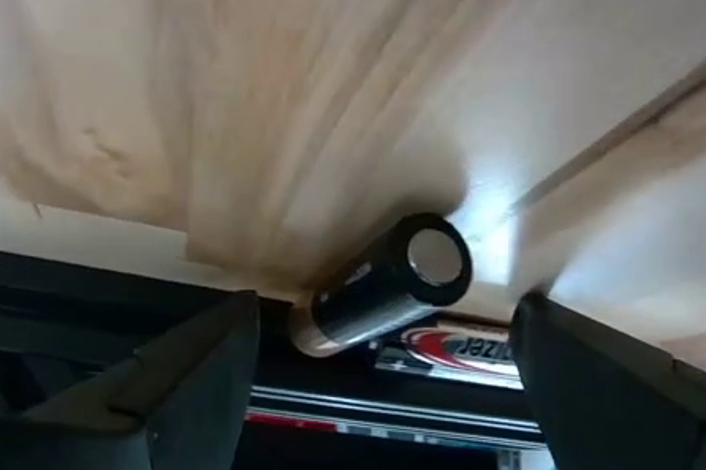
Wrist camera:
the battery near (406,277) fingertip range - 1.5 inches.
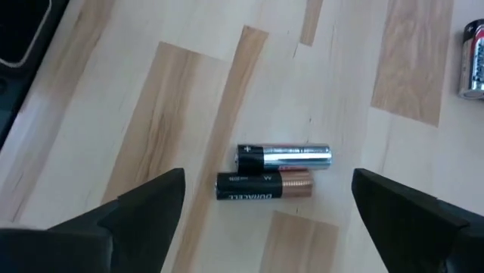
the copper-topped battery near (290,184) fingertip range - 0.8 inches.
